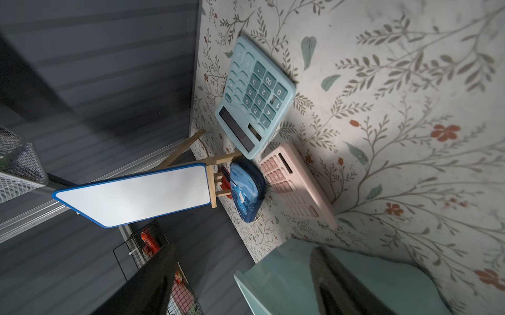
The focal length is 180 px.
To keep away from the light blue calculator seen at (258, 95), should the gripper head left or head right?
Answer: left
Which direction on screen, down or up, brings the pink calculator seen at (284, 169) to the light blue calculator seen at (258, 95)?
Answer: up
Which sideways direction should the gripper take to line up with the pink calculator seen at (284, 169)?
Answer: right
